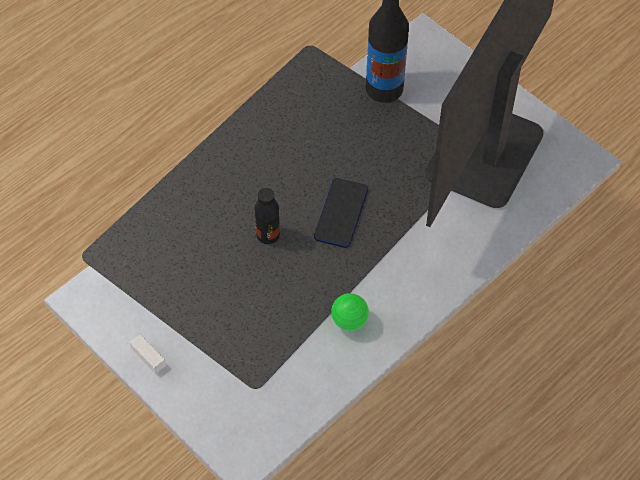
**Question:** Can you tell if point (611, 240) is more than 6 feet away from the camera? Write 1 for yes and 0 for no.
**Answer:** 1

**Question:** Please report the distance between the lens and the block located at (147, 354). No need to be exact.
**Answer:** 8 feet.

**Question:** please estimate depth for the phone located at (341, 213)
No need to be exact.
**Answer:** 8 feet.

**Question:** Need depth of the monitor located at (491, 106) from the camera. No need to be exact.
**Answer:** 8 feet.

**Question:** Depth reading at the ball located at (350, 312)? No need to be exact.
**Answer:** 8 feet.

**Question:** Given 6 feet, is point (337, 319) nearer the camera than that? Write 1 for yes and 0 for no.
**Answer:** 0

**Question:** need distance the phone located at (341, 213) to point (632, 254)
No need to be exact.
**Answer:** 3 feet.

